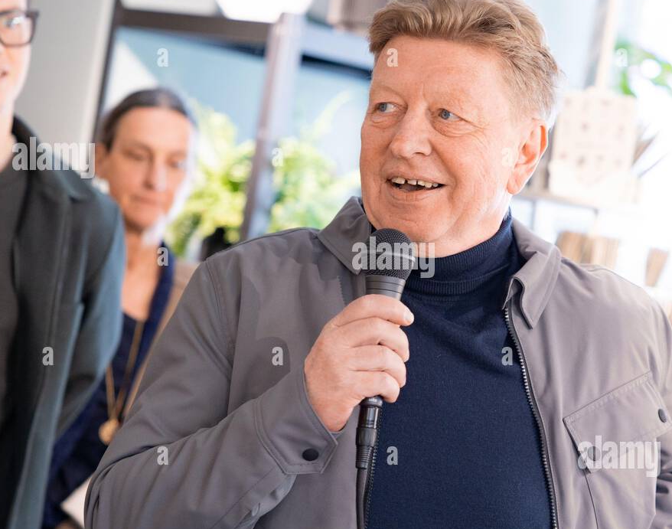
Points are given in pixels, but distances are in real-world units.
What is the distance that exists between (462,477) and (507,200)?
40cm

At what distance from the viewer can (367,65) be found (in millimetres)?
3560

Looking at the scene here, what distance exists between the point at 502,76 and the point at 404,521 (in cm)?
57

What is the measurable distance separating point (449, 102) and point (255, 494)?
1.73 feet

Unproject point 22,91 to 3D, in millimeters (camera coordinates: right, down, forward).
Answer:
(-1084, -598, 3565)

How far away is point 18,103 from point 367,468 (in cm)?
277

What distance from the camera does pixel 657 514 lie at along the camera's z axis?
4.97ft

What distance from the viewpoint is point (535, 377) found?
1280 mm

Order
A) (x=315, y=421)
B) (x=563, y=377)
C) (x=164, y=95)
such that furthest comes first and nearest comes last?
1. (x=164, y=95)
2. (x=563, y=377)
3. (x=315, y=421)

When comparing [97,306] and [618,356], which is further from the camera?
[97,306]

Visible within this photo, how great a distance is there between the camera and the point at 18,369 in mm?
2084

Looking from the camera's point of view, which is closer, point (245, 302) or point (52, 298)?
point (245, 302)

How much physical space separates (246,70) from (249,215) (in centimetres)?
53

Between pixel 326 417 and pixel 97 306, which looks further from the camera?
pixel 97 306

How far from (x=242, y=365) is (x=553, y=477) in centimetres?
41

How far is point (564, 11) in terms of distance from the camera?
14.1ft

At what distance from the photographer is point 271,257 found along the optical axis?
1295mm

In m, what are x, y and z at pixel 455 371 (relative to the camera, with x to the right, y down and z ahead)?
(0.15, 0.14, 1.26)

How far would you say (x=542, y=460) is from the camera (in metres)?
1.24

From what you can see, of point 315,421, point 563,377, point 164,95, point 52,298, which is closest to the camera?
point 315,421

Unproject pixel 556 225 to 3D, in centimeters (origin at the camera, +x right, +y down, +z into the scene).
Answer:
(68, -12, 306)

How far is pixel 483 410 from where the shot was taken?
4.10 feet

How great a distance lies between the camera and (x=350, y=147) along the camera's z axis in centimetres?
400
